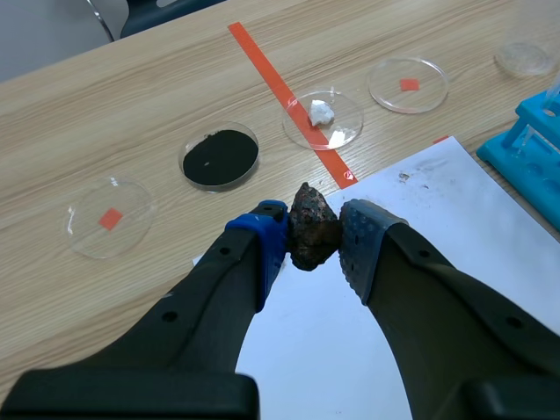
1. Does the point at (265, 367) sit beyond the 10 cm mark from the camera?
yes
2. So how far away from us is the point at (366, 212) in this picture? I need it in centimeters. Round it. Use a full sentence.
Seen from the camera, the point at (366, 212) lies at a depth of 13 cm.
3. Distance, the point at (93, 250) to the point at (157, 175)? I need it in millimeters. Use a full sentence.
The distance of the point at (93, 250) from the point at (157, 175) is about 100 mm.
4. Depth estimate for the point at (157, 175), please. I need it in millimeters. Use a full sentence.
The estimated depth of the point at (157, 175) from the camera is 377 mm.
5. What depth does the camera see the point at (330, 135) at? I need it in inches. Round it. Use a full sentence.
Seen from the camera, the point at (330, 135) lies at a depth of 15 in.
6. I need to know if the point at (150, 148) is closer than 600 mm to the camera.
yes
